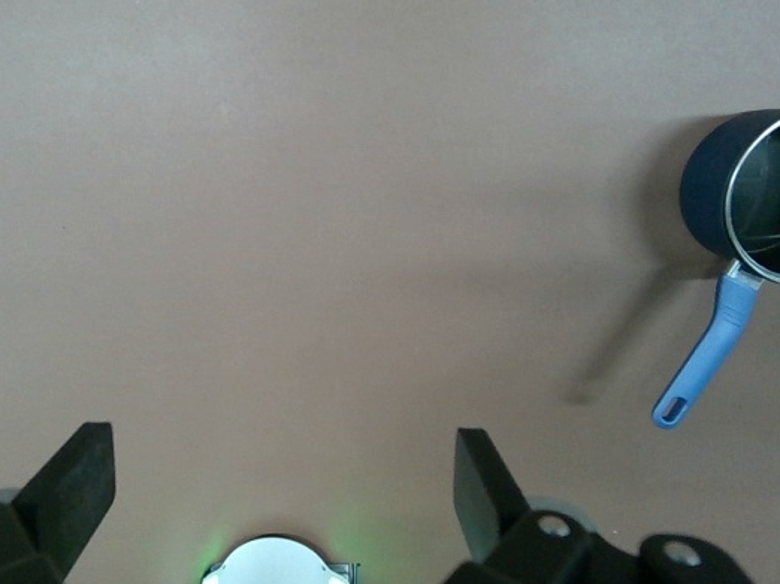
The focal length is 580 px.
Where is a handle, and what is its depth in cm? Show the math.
Position in the image: (737, 292)
Edges: (669, 428), (747, 273)
Size in pixels = √((747 - 669)² + (428 - 273)²) = 174 px
Actual size ≈ 17.0 cm
Depth = focal length × actual size / size in pixels = 580 × 17.0 / 174 = 56.7 cm
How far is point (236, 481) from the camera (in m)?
0.71
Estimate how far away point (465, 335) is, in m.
0.66
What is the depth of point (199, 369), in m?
0.68
